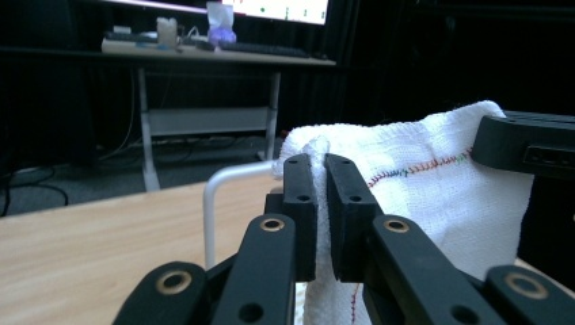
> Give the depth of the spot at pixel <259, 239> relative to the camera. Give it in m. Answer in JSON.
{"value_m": 0.06}
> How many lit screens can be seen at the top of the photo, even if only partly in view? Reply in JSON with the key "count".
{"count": 1}
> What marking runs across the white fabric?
A line of multicoloured stitching runs across it.
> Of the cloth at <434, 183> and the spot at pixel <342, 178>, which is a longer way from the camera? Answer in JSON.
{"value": "cloth at <434, 183>"}
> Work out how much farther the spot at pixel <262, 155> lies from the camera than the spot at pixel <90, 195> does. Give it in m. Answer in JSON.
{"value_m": 0.61}
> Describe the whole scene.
A black gripper is pinching a white cloth above a light wooden tabletop, with another black gripper-like part at the right also touching the cloth. A thin white bar stands behind the cloth. In the dim background there is a desk with a screen and some small items on it, and dark cables lie on the floor.
